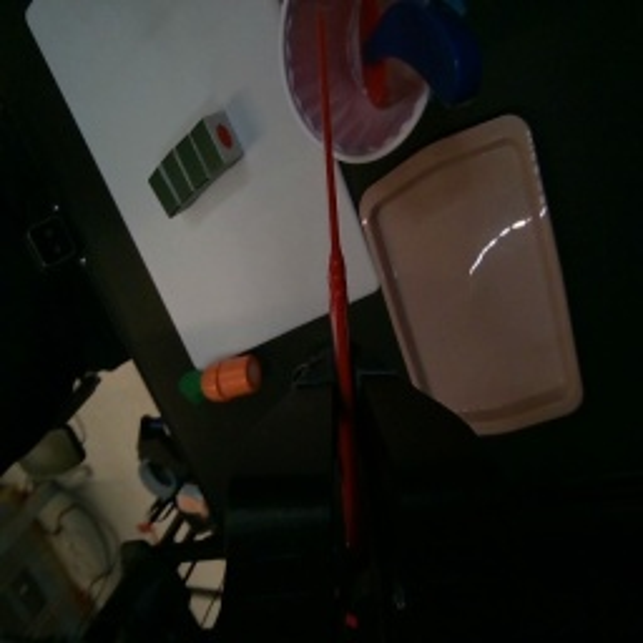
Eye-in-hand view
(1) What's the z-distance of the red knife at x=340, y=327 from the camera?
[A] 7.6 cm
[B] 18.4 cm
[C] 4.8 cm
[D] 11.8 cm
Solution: D
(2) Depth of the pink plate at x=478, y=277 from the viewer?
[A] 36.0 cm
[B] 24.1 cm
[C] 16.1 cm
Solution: A
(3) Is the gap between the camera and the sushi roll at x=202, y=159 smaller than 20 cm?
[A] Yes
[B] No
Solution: B
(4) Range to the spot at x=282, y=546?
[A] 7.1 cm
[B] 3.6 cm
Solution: A
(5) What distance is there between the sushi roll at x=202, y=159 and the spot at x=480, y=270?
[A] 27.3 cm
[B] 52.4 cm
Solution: A
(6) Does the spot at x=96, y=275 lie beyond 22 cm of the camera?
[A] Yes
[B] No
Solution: A
